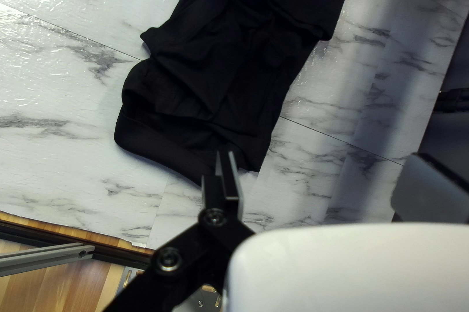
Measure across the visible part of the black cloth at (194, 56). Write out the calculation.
True size ~ 24.3 cm
Edges: (144, 32), (283, 98)
Apparent size = sqrt((283 - 144)**2 + (98 - 32)**2) = 154 px
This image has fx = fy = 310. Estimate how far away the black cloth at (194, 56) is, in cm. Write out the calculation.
Depth = focal length * true size / apparent size = 310 * 24.3 / 154 = 48.9 cm
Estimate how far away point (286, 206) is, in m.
0.549
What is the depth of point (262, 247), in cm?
7.3
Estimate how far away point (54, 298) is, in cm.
46.8
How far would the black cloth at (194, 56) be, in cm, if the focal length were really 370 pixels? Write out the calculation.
Depth = focal length * true size / apparent size = 370 * 24.3 / 154 = 58.4 cm
